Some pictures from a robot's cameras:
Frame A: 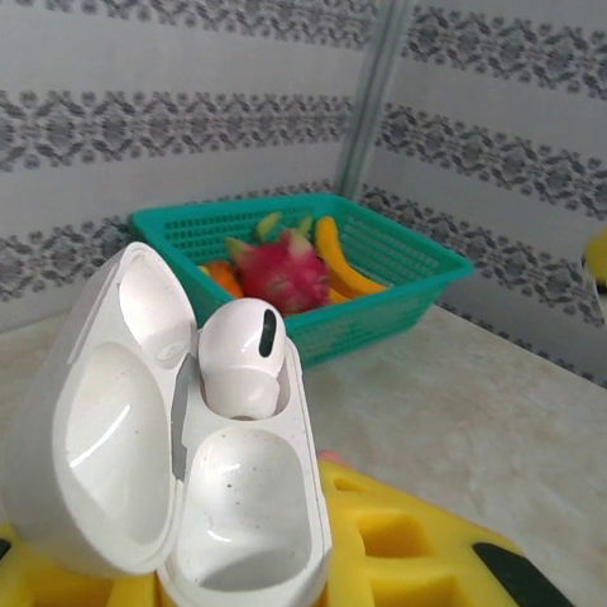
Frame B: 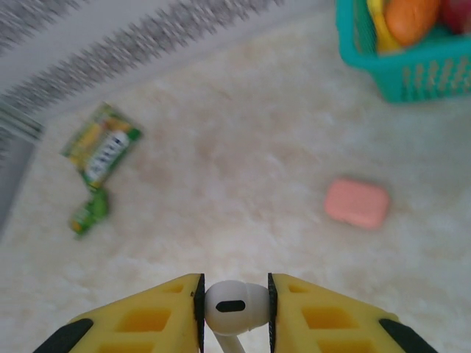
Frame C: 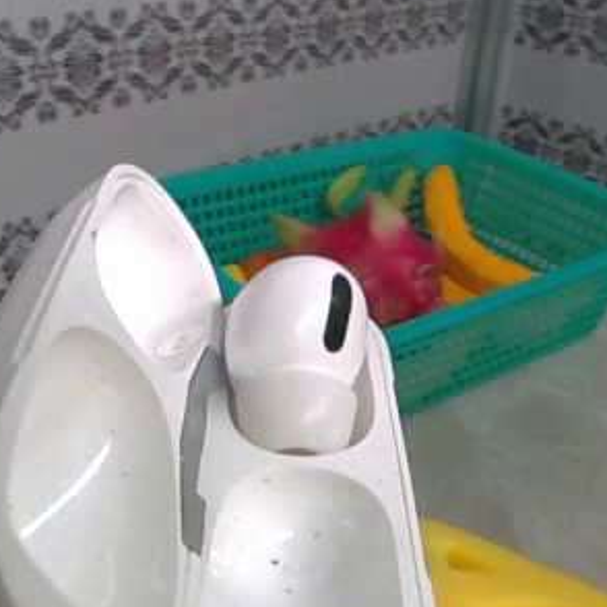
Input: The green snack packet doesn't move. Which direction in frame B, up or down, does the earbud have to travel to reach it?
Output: up
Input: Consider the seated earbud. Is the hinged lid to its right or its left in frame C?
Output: left
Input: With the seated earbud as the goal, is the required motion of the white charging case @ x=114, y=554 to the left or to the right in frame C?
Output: right
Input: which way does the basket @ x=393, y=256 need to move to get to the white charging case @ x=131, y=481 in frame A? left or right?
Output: left
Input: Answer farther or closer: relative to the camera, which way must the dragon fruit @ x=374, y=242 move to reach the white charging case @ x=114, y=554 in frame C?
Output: closer
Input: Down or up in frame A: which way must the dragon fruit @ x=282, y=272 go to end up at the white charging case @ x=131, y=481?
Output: down
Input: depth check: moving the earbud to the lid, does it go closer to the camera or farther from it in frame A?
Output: closer
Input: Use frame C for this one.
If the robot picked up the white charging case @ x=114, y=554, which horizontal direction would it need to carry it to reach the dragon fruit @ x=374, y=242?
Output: right
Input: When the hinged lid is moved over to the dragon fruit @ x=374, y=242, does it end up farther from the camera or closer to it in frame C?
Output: farther
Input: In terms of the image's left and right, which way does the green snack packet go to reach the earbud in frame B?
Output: right
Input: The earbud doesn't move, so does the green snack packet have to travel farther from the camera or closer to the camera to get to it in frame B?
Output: closer
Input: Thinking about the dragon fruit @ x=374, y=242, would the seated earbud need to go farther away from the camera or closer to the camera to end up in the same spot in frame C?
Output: farther
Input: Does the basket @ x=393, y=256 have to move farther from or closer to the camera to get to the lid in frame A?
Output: closer
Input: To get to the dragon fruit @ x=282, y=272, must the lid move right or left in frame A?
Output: right
